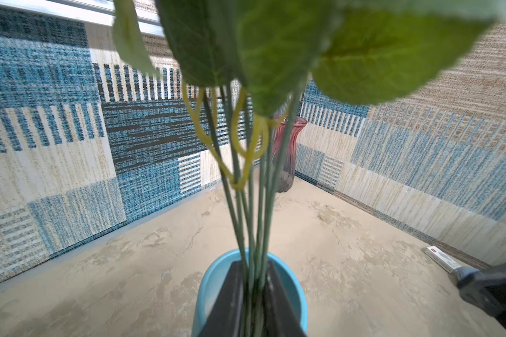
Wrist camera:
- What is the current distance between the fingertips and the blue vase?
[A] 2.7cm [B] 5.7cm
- [B] 5.7cm
